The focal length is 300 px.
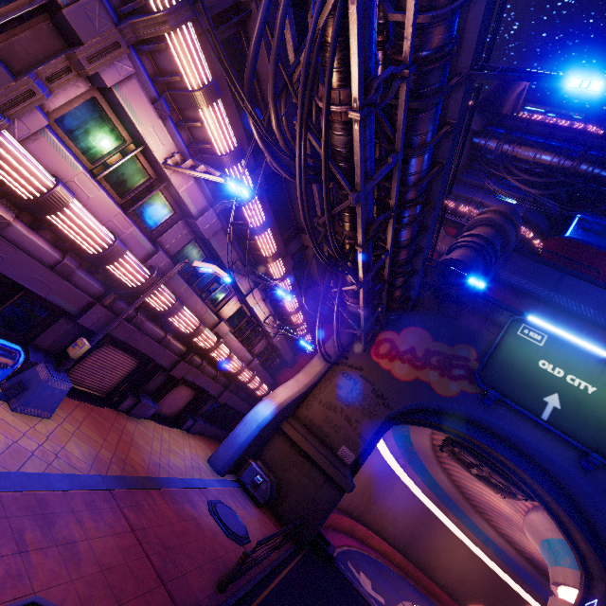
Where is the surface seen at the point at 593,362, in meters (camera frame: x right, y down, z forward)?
(16.73, 3.41, 17.47)

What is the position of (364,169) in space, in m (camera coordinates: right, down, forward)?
(1.79, -3.93, 8.90)

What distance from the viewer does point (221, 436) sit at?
807 inches

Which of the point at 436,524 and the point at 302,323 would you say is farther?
the point at 436,524

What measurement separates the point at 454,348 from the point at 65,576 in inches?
802

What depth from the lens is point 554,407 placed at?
54.7 feet

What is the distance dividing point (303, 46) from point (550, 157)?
39.7 m

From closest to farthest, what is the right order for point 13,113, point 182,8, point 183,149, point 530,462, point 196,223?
point 13,113 < point 182,8 < point 183,149 < point 196,223 < point 530,462

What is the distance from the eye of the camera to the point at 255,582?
9539 millimetres

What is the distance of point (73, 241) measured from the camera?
7.91 m

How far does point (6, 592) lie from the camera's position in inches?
171

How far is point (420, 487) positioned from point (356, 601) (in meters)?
25.3

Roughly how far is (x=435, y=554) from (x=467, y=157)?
5226cm

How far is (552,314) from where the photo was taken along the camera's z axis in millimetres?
21891

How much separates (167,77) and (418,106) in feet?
22.8

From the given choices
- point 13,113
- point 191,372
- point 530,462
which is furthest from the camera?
point 530,462

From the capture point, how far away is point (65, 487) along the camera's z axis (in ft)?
22.3

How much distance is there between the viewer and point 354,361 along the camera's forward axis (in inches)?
813

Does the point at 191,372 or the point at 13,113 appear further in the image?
the point at 191,372

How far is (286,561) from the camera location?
13312 mm

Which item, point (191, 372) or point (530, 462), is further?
point (530, 462)

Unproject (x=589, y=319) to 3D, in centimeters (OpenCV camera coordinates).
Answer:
(2000, 116, 2116)

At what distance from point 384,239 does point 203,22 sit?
10.1 metres
